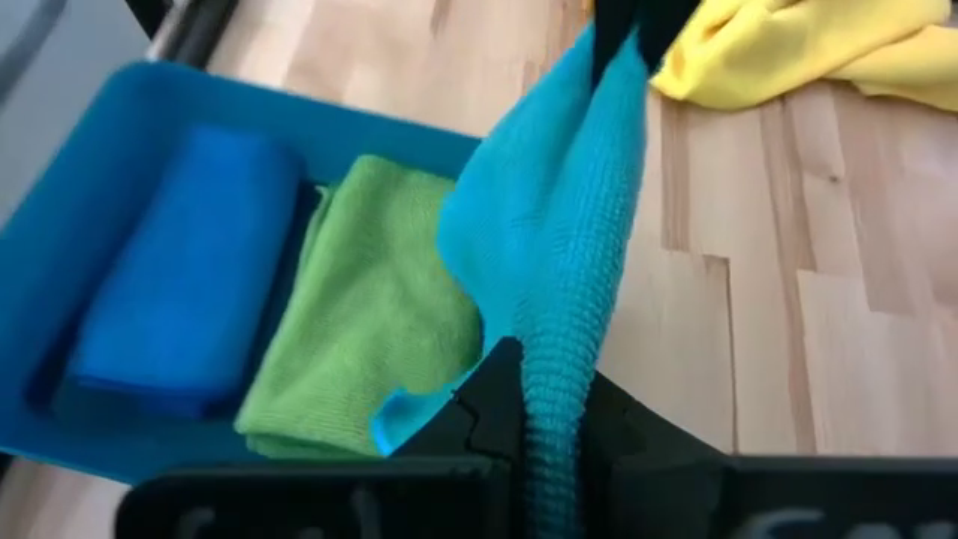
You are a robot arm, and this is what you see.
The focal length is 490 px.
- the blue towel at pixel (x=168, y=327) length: 145 mm.
